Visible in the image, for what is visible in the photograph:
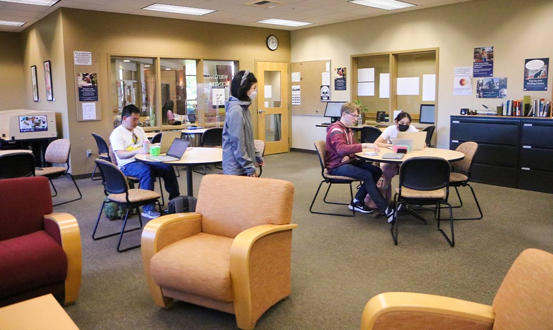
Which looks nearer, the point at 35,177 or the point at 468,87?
the point at 35,177

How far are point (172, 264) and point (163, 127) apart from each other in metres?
6.25

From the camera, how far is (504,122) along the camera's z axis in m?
6.73

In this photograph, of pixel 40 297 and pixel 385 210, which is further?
pixel 385 210

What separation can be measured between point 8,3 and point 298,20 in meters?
5.09

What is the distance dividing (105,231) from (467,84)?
6.04 metres

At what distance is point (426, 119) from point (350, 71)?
205cm

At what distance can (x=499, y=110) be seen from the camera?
6.87 m

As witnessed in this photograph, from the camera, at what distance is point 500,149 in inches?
268

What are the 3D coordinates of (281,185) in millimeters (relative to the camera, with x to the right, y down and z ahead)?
(35, 133, 3000)

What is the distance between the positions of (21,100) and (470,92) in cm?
978

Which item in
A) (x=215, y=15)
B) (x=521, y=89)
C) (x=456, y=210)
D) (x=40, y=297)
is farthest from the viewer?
(x=215, y=15)

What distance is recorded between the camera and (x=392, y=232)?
4.61 m

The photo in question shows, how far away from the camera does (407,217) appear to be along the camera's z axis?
17.0 ft

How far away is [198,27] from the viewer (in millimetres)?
9062

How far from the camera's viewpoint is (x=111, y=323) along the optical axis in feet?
9.50

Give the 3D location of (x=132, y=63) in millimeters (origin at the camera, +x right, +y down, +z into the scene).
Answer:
(-2656, -1871, 8391)

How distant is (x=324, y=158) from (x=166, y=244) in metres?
2.65

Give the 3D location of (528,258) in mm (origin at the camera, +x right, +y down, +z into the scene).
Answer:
(969, 358, 1746)

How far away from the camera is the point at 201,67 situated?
9172mm

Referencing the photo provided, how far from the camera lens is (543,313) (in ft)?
5.12

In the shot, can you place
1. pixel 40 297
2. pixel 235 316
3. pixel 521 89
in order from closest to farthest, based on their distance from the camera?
pixel 40 297
pixel 235 316
pixel 521 89

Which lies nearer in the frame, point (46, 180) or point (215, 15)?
point (46, 180)
